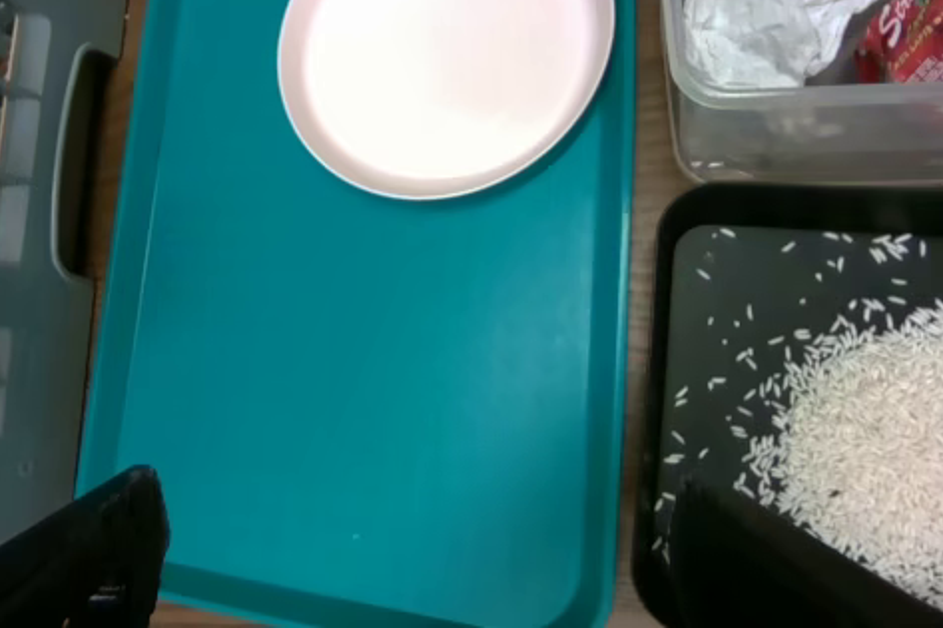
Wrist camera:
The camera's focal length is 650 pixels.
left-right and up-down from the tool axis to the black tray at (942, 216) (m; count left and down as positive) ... -0.226, 0.024
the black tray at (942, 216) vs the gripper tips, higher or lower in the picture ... higher
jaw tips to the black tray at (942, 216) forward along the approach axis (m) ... 0.191
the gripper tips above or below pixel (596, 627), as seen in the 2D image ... above
